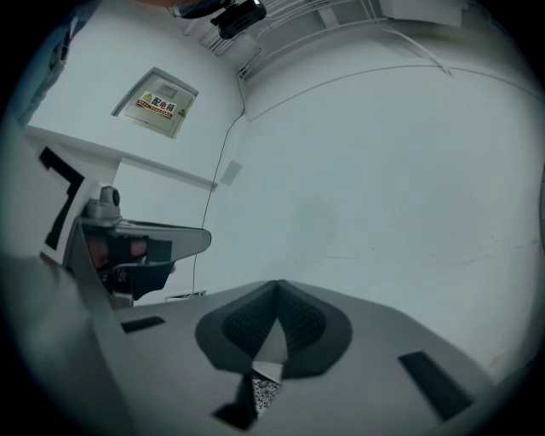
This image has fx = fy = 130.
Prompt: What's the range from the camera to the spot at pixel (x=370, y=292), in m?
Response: 0.395 metres

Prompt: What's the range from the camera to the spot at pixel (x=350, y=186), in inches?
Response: 20.1 inches

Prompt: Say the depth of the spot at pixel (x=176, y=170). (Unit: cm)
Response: 68.4 centimetres

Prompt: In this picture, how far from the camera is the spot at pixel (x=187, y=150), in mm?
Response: 726 millimetres

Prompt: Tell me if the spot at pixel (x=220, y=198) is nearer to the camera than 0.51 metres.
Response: No

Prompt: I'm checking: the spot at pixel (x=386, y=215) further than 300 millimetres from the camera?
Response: Yes

